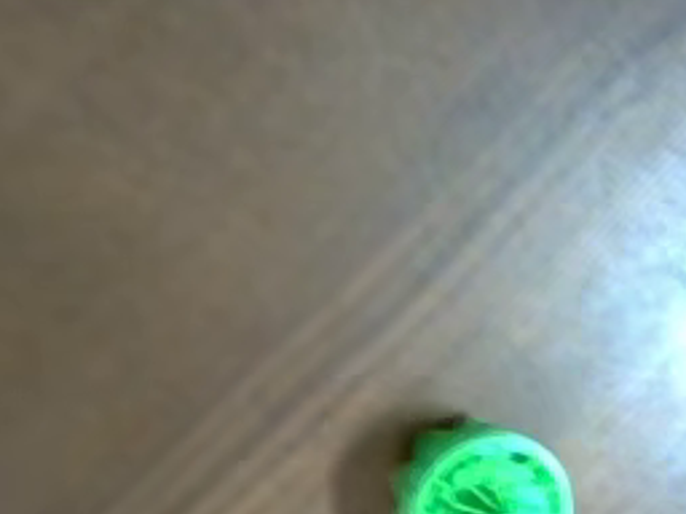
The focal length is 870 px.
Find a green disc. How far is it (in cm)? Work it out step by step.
Location: (486, 488)
Opposite edges: (400, 505), (572, 505)
Apparent span = 572 − 400 = 172 px
Actual span ≈ 5.4 cm
Distance from the camera = focal length × actual span / apparent span = 870 × 5.4 / 172 = 27.3 cm
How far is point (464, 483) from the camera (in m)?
0.27
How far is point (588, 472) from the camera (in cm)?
29.7
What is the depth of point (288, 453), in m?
0.28
